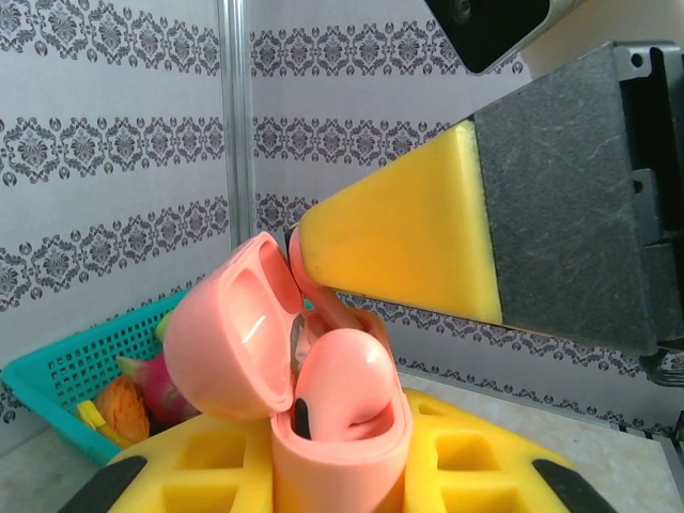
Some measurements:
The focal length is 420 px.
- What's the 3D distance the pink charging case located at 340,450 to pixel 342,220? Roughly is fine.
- ~4 cm
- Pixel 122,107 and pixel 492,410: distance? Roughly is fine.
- The distance is about 65 cm.
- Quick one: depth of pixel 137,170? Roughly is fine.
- Pixel 137,170 sits about 59 cm away.
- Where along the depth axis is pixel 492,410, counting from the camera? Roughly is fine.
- Roughly 58 cm.
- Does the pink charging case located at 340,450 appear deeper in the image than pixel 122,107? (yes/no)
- No
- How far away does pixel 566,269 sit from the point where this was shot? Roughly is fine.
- Depth: 7 cm.
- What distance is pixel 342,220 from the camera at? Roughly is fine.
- That's 8 cm.
